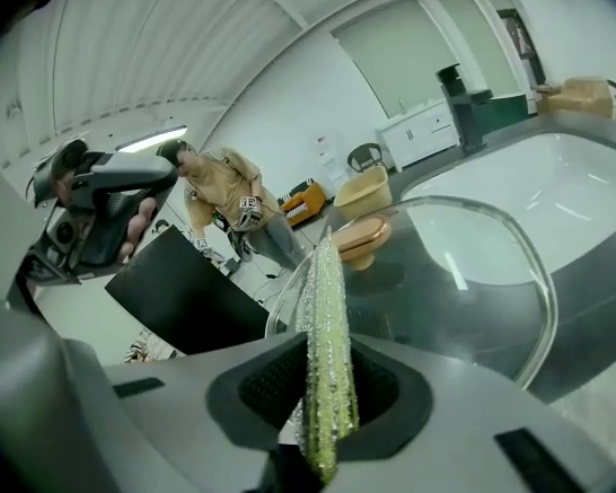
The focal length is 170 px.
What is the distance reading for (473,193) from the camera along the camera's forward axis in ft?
0.619

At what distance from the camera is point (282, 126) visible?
265.7cm

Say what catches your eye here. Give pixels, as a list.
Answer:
- sponge (325,327)
- lid (469,262)

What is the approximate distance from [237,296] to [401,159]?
254.0 centimetres

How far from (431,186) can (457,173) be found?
63mm

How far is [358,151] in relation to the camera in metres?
2.463

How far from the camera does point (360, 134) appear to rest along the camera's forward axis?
2.387 m

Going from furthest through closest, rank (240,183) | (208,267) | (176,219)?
1. (176,219)
2. (240,183)
3. (208,267)

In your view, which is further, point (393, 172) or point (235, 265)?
point (235, 265)

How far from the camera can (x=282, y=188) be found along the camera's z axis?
3422mm

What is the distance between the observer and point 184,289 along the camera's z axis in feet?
1.865

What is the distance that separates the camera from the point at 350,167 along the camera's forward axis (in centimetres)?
274.3

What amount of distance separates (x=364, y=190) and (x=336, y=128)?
272.4 centimetres

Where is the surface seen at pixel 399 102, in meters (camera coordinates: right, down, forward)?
(1.307, -2.152, 1.833)

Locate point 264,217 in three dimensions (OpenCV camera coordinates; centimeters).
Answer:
(-32.3, -21.7, 123.4)

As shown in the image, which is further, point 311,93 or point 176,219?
point 176,219

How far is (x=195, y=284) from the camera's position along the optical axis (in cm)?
61.2

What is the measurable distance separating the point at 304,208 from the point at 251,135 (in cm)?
180.9
